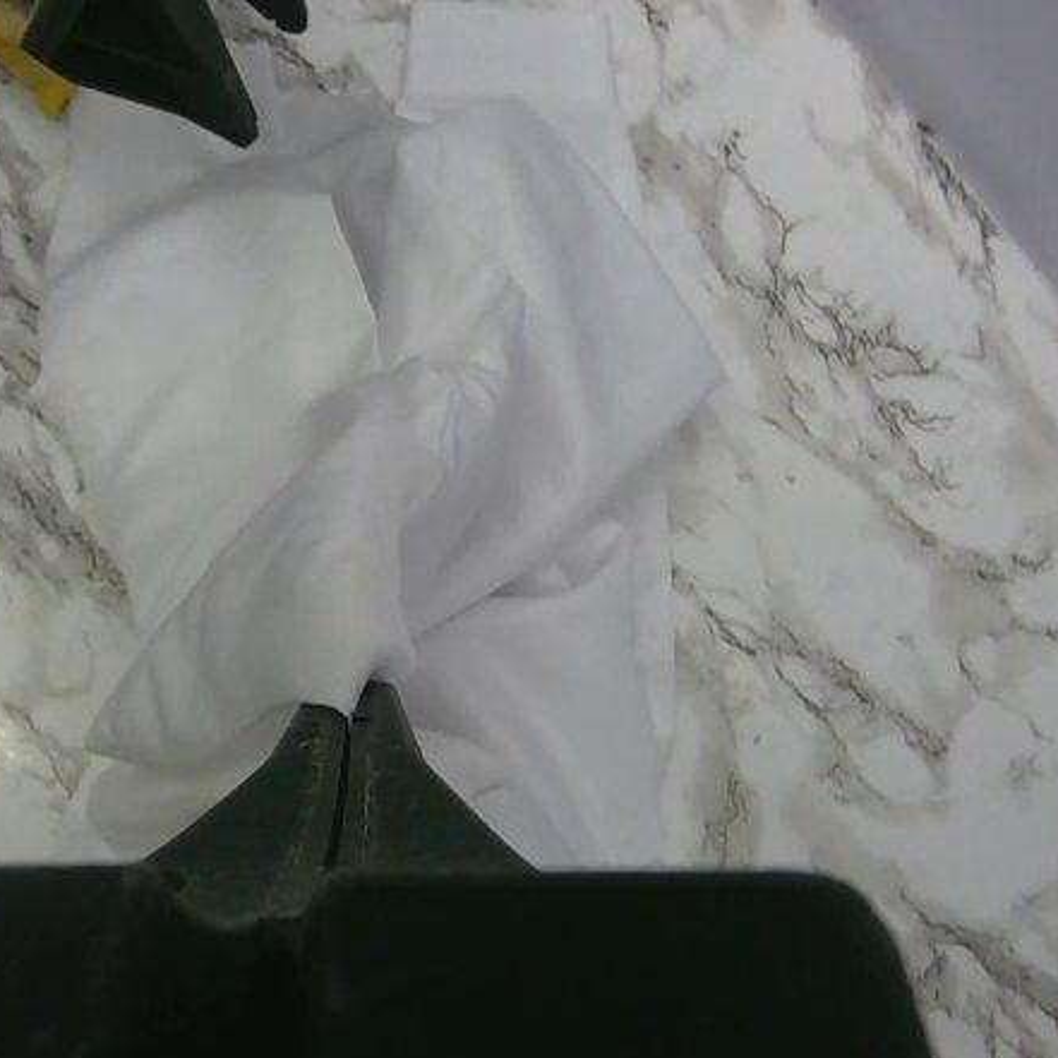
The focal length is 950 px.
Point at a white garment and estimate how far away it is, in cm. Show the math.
Position in the image: (248, 317)
Opposite edges: (64, 428), (668, 438)
Apparent size = √((668 - 64)² + (438 - 428)²) = 604 px
Physical size ≈ 25.8 cm
Distance from the camera = focal length · physical size / apparent size = 950 · 25.8 / 604 = 40.6 cm
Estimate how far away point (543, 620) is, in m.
0.384
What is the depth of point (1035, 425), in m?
0.444
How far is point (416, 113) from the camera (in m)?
0.442
